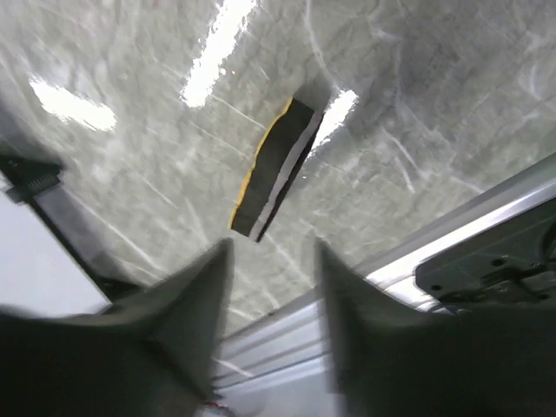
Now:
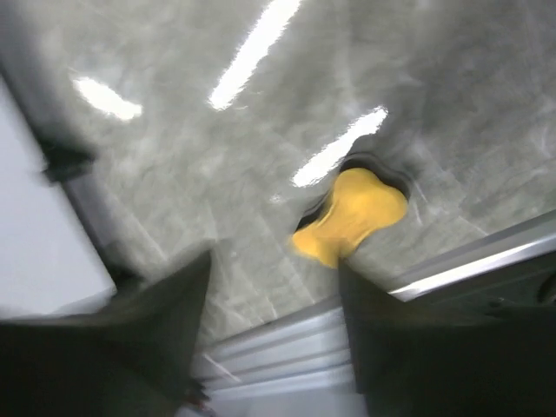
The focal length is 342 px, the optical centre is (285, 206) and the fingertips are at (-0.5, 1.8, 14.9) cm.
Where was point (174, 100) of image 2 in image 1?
[134, 93]
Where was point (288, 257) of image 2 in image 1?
[280, 244]
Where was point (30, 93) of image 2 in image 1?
out of view
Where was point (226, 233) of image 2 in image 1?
[212, 228]
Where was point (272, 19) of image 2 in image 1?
out of view
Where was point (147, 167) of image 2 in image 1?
[118, 171]
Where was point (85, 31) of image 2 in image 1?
[19, 31]
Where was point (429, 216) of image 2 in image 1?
[421, 181]
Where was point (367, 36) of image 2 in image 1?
out of view
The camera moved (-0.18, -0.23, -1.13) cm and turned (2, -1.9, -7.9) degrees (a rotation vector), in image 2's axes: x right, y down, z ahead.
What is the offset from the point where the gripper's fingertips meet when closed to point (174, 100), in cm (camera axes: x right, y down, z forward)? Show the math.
In image 1: (134, 93)
Lens distortion: small
With the camera's turn undone = (134, 93) rotated by (-2, 1.9, 7.9) degrees = (165, 89)
Shift in y = 89 - 100 = -11 px
Pixels from centre = 89 - 206 = -117 px
Depth = (focal length * move down - pixels from centre * move ahead) / shift = (342 * (-0.23) - (-117) * (-1.13)) / (-11) = (-78.66 - 132.21) / (-11) = -210.87 / (-11) = 19.2 cm
Right of the camera = (x - centre x) * depth / focal length = (174 - 285) * 19.2 / 342 = -6.2 cm
Down from the camera = (y - centre y) * depth / focal length = (100 - 206) * 19.2 / 342 = -6.0 cm
From the fingertips = (right, down, depth) - fingertips = (-6.2, -6.0, 19.2) - (-0.5, 1.8, 14.9) = (-5.7, -7.8, 4.3) cm
Between the fingers? no
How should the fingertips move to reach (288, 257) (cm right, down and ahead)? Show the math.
In image 1: (280, 244)
Lens distortion: small
With the camera's turn undone = (280, 244) rotated by (-2, 1.9, 7.9) degrees = (285, 256)
Shift in x = 285 - 288 = -3 px, too small to triangulate
Estimated depth ≈ 24.7 cm
Right of the camera = (x - centre x) * depth / focal length = (288 - 285) * 24.7 / 342 = 0.2 cm
Down from the camera = (y - centre y) * depth / focal length = (257 - 206) * 24.7 / 342 = 3.7 cm
From the fingertips = (right, down, depth) - fingertips = (0.2, 3.7, 24.7) - (-0.5, 1.8, 14.9) = (0.7, 1.9, 9.8) cm
Between the fingers? no
